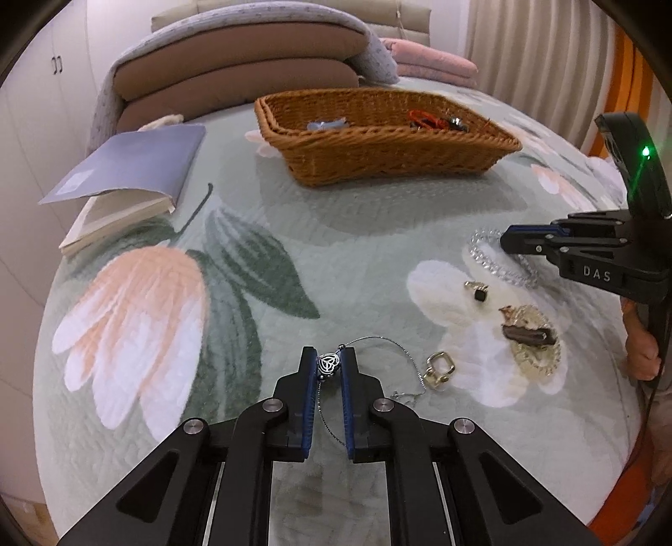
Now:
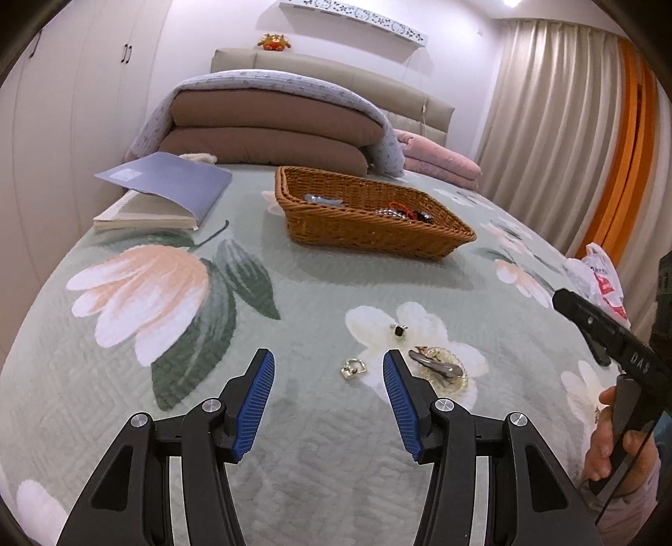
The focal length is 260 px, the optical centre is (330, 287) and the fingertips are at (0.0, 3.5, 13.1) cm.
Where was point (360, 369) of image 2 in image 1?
[447, 367]
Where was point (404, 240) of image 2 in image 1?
[443, 157]
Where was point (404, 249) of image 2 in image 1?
[442, 167]
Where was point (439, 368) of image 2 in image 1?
[532, 338]
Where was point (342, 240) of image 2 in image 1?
[366, 170]
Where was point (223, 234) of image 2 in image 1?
[208, 204]
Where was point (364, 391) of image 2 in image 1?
[459, 398]
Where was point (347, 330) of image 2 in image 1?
[415, 307]
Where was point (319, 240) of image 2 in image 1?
[336, 176]
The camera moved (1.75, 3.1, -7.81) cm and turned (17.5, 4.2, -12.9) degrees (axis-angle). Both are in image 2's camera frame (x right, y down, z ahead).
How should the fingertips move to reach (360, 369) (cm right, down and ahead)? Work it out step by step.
Same point in image 1: (447, 367)
Lens distortion: large, but it has little effect on this depth
With the camera's turn undone = (447, 367) rotated by (-17.5, -4.2, 12.9) degrees = (410, 489)
Shift in y = 489 - 369 = 120 px
Pixels from centre = 489 - 287 = 202 px
Depth = (focal length * move down - pixels from centre * move ahead) / shift = (260 * 3.1 - 202 * (-7.81)) / 120 = (806 - (-1577.62)) / 120 = 2383.62 / 120 = 19.9 cm
Right of the camera: about 2.4 cm
Down from the camera: about 6.6 cm
Offset = (right, down, depth) - fingertips = (2.4, 6.6, 19.9) - (0.0, 3.5, 13.1) = (2.4, 3.1, 6.8) cm
Is that point where the fingertips would close? no
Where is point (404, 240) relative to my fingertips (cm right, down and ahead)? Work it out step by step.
Same point in image 1: (443, 157)
Lens distortion: too large to triangulate
Estimated depth: about 33.5 cm
Right of the camera: about 9.9 cm
Down from the camera: about -6.3 cm
Offset = (right, down, depth) - fingertips = (9.9, -6.3, 33.5) - (0.0, 3.5, 13.1) = (9.9, -9.8, 20.4) cm
Is that point where the fingertips would close? no
